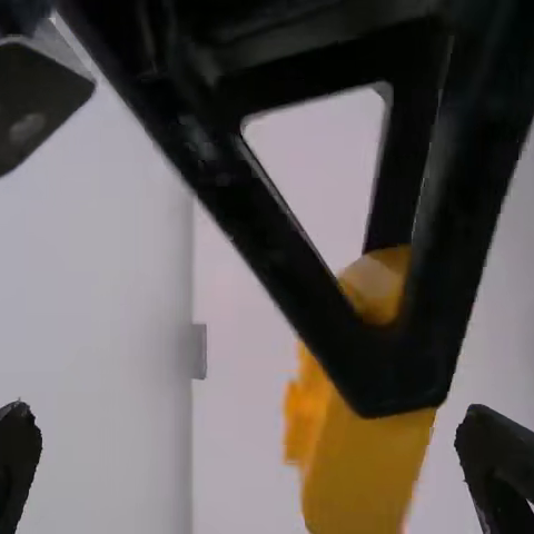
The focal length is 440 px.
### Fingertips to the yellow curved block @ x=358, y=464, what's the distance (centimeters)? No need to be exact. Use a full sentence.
The separation between the fingertips and the yellow curved block @ x=358, y=464 measures 3 centimeters.

